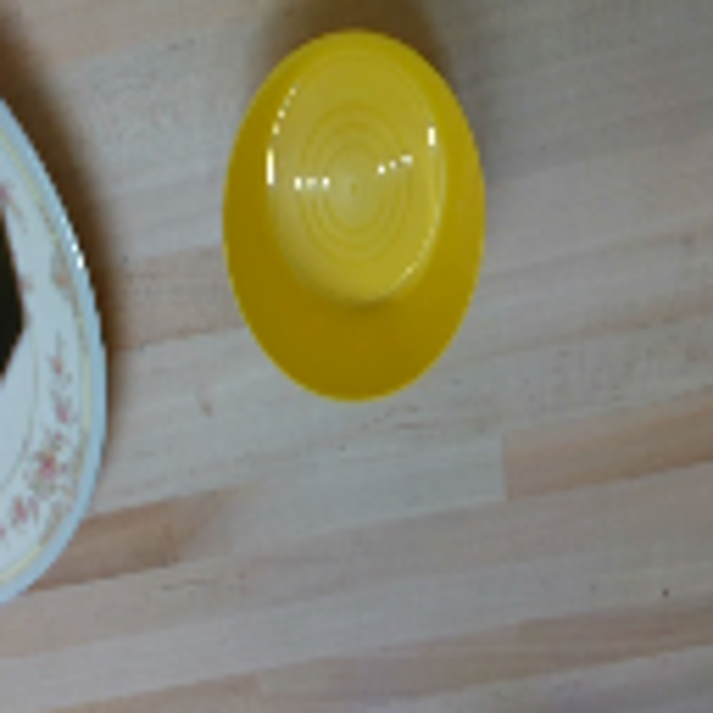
Query: Compute the depth of the bowl near (353, 208) in camera coordinates. Report lengths in centimeters. Tell me briefly.
Result: Somewhere near 35.4 cm.
Query: Compute the depth of the surface at (192, 559) in camera coordinates. Report lengths in centimeters. Tell me briefly.
Result: Somewhere near 42.4 cm.
Query: Compute the depth of the surface at (437, 181) in camera coordinates. Report lengths in centimeters. Tell me briefly.
Result: Somewhere near 34.8 cm.
Query: Compute the depth of the surface at (97, 364) in camera coordinates. Report lengths in centimeters. Tell me briefly.
Result: Somewhere near 37.2 cm.
Query: Compute the depth of the surface at (119, 381) in camera coordinates. Report lengths in centimeters. Tell me briefly.
Result: Somewhere near 38.9 cm.
Query: Compute the depth of the surface at (459, 687) in camera coordinates. Report lengths in centimeters. Tell me briefly.
Result: Somewhere near 45.1 cm.
